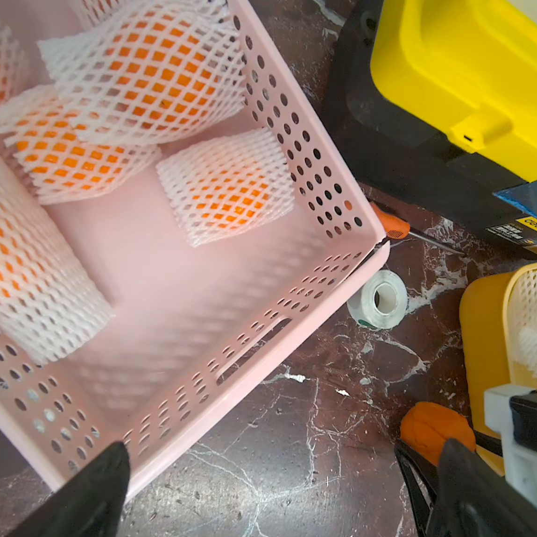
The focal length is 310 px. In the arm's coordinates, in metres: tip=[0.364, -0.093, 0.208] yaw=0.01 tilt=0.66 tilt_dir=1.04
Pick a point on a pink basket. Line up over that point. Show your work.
Pink basket: at (186, 349)
Going straight down, the gripper lands at: (203, 361)
Error right in the picture ≈ -0.012 m
Error up in the picture ≈ 0.008 m
Picture right, in the arm's axes = (cos(yaw), sin(yaw)) = (cos(0.01), sin(0.01)) = (1.000, 0.010)
Picture up, in the arm's axes = (-sin(yaw), cos(yaw)) = (-0.010, 1.000)
Move = error right × picture right + error up × picture up = -0.012 × (1.000, 0.010) + 0.008 × (-0.010, 1.000) = (-0.012, 0.008) m
Goal = tip + move = (0.364, -0.093) + (-0.012, 0.008) = (0.352, -0.085) m
Length of the move = √((-0.012)² + 0.008²) = 0.014 m
Lined up before the move (within 0.02 m)? 0.014 < 0.02, so yes
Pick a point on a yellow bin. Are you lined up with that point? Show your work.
Yellow bin: at (491, 370)
Going straight down, the gripper lands at: (203, 361)
Error right in the picture ≈ 0.289 m
Error up in the picture ≈ -0.021 m
Picture right, in the arm's axes = (cos(yaw), sin(yaw)) = (cos(0.01), sin(0.01)) = (1.000, 0.010)
Picture up, in the arm's axes = (-sin(yaw), cos(yaw)) = (-0.010, 1.000)
Move = error right × picture right + error up × picture up = 0.289 × (1.000, 0.010) + (-0.021) × (-0.010, 1.000) = (0.289, -0.018) m
Goal = tip + move = (0.364, -0.093) + (0.289, -0.018) = (0.653, -0.111) m
Length of the move = √(0.289² + (-0.018)²) = 0.290 m
Lined up (within 0.02 m)? 0.290 ≥ 0.02, so no
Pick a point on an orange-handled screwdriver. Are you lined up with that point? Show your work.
Orange-handled screwdriver: at (398, 228)
Going straight down, the gripper lands at: (203, 361)
Error right in the picture ≈ 0.191 m
Error up in the picture ≈ 0.116 m
Picture right, in the arm's axes = (cos(yaw), sin(yaw)) = (cos(0.01), sin(0.01)) = (1.000, 0.010)
Picture up, in the arm's axes = (-sin(yaw), cos(yaw)) = (-0.010, 1.000)
Move = error right × picture right + error up × picture up = 0.191 × (1.000, 0.010) + 0.116 × (-0.010, 1.000) = (0.190, 0.118) m
Goal = tip + move = (0.364, -0.093) + (0.190, 0.118) = (0.554, 0.025) m
Length of the move = √(0.190² + 0.118²) = 0.224 m
Lined up (within 0.02 m)? 0.224 ≥ 0.02, so no
